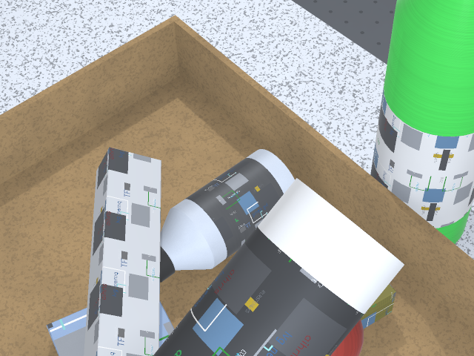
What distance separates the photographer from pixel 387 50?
190.1 cm

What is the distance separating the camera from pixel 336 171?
0.753 metres

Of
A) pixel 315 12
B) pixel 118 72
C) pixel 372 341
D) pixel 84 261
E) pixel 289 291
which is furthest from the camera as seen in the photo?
pixel 315 12

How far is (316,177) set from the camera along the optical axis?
2.581 ft

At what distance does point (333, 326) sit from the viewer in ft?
1.785

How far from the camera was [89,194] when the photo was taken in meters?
0.810

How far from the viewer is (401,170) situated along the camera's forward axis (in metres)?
0.690

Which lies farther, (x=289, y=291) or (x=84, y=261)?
(x=84, y=261)

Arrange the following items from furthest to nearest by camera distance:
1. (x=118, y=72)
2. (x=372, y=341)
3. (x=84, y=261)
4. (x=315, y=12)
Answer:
(x=315, y=12) > (x=118, y=72) > (x=84, y=261) > (x=372, y=341)

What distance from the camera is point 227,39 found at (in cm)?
93.5

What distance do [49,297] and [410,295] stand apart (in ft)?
0.978

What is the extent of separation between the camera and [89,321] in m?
0.649

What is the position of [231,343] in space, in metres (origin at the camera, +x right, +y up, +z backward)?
(-0.003, -0.099, -0.537)

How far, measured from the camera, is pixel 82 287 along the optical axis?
75.0 centimetres

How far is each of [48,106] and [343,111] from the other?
0.279m

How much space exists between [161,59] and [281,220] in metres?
0.359

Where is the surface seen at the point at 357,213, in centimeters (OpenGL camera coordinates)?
(10.2, -3.0, -76.3)

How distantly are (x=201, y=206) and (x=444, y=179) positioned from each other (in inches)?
7.59

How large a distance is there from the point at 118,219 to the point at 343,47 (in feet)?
1.165

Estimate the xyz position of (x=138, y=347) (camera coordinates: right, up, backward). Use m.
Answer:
(-0.068, -0.118, -0.625)

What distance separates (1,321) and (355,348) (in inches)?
11.58

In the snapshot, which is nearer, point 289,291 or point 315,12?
point 289,291
